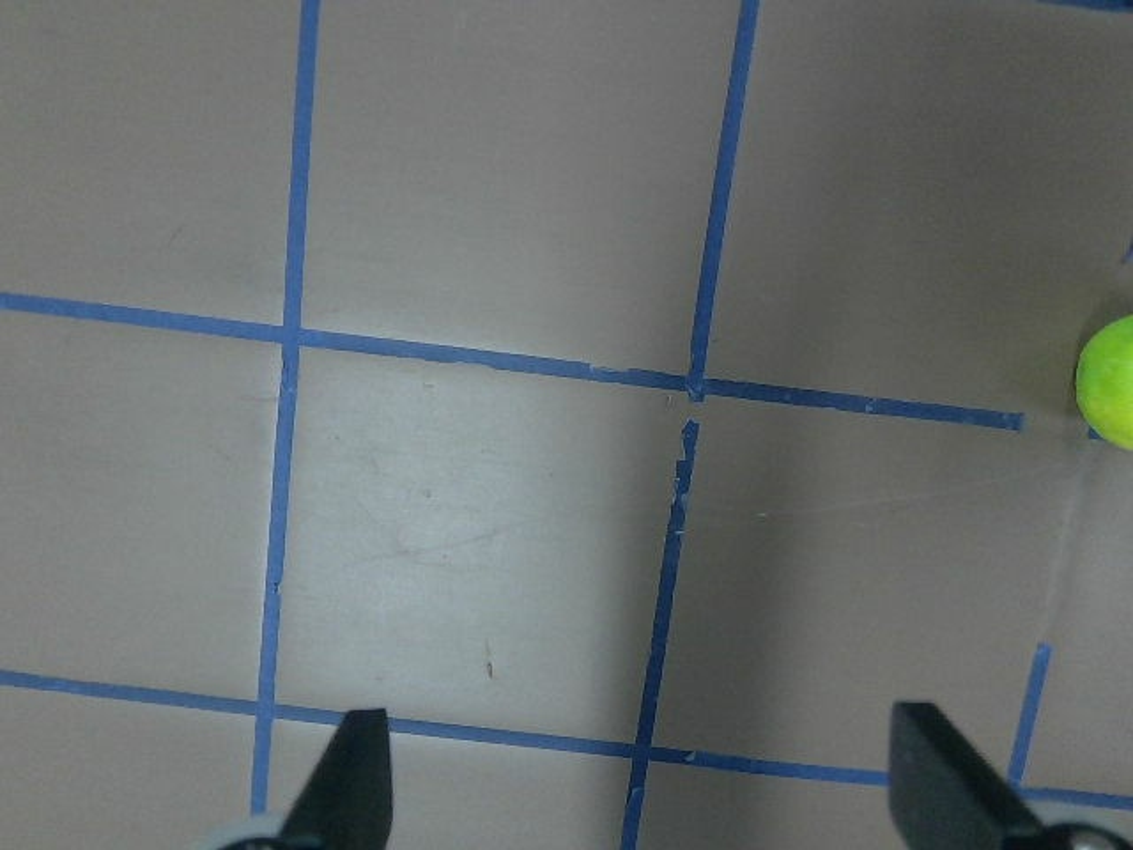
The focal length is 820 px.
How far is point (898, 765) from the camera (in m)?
0.142
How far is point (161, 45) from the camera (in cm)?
45.4
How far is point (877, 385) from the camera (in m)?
0.485
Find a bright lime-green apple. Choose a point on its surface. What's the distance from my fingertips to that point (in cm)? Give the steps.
Where the fingertips would meet: pixel (634, 722), depth ≈ 16.0 cm
Bright lime-green apple: pixel (1103, 379), depth ≈ 44.2 cm
Ahead = object depth - fingertip depth = 44.2 - 16.0 = 28.2 cm
Right of the fingertips ≈ 27.5 cm
Down from the fingertips ≈ -8.2 cm
Straight-line distance = √(ahead² + right² + down²) = √(28.2² + 27.5² + (-8.2)²) = 40.2 cm
